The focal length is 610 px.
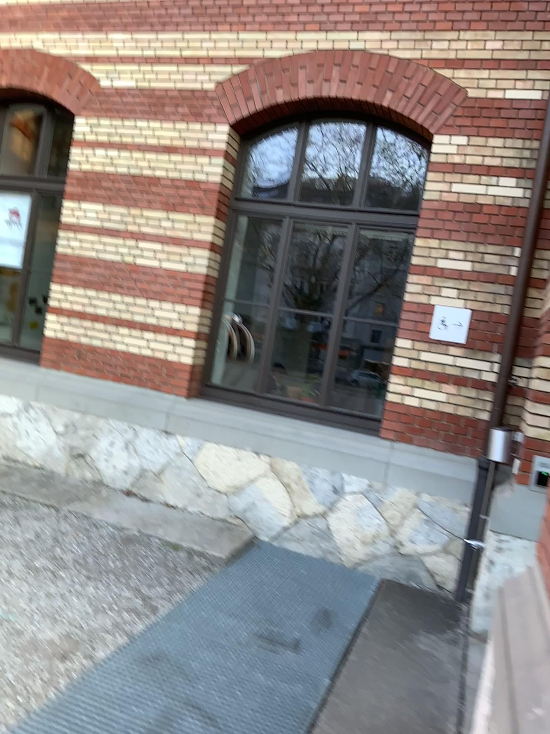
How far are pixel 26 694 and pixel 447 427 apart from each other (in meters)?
3.18

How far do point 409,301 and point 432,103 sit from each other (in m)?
1.51

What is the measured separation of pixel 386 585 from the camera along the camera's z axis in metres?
4.34

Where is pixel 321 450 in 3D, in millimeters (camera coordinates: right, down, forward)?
(365, 709, 4738)

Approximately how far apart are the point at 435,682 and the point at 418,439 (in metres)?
1.86

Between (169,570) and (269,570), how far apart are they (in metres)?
0.74

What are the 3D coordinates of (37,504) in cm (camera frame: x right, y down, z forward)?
(-182, 112, 467)

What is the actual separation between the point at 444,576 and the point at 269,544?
1340 mm

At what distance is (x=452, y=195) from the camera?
456 cm

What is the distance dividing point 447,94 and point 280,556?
3713 mm

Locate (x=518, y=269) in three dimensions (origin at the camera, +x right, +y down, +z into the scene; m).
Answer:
(1.75, -0.64, 4.36)

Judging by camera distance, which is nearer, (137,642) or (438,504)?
(137,642)

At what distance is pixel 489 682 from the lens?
1931mm

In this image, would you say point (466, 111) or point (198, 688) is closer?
point (198, 688)

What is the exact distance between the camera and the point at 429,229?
4613 mm

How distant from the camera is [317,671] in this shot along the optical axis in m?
3.07

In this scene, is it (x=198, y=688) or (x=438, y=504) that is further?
(x=438, y=504)

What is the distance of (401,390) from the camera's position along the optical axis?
464 centimetres

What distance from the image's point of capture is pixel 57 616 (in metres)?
3.19

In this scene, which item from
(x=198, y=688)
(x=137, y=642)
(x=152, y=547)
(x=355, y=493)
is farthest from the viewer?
(x=355, y=493)

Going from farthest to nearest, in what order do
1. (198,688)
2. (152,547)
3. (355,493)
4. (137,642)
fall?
1. (355,493)
2. (152,547)
3. (137,642)
4. (198,688)

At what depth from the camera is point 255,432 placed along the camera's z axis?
4926 millimetres

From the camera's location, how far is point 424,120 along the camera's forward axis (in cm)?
468
